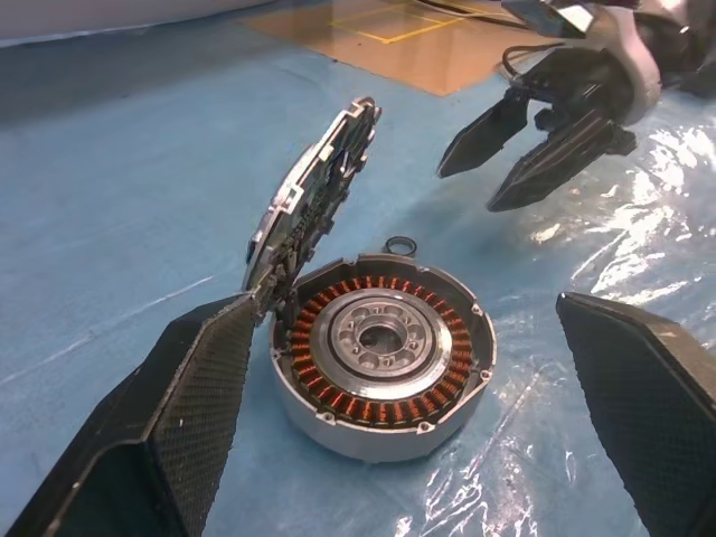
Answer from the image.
measured depth of pixel (254,488) (millimeters) ... 163
closest between pixel (237,371) and pixel (307,443) ... pixel (237,371)
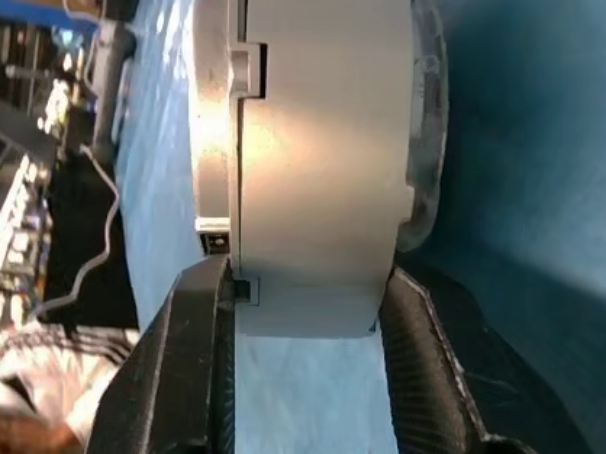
measured depth of pixel (515,279) (millimeters) ... 99
closest between pixel (486,253) and pixel (150,406) ... pixel (150,406)
